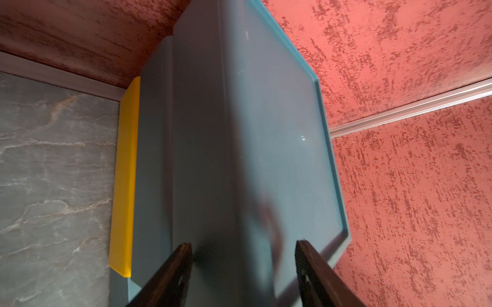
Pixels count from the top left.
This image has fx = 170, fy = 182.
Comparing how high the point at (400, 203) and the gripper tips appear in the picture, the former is higher.
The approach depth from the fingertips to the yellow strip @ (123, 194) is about 8.4 centimeters.
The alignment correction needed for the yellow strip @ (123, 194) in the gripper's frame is 13.0 centimeters left and 3.4 centimeters down.
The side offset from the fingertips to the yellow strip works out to 13.0 centimeters left.
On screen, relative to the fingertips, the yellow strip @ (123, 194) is higher.
